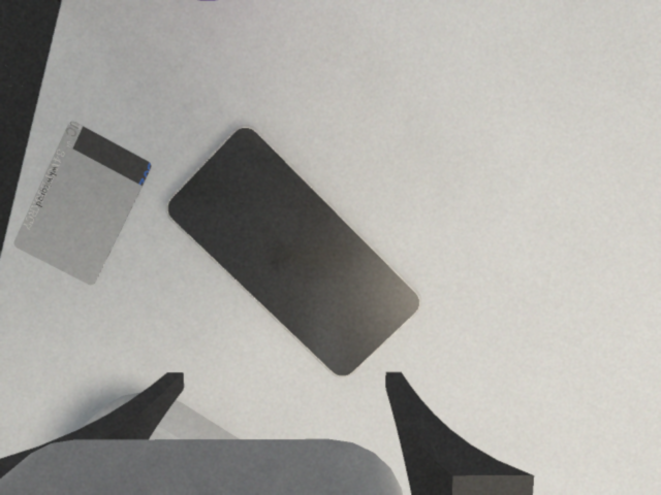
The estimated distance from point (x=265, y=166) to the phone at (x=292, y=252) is 5.3 centimeters.
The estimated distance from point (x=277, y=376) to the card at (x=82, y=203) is 16.1 centimeters.
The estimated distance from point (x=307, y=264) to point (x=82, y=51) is 18.1 centimeters.
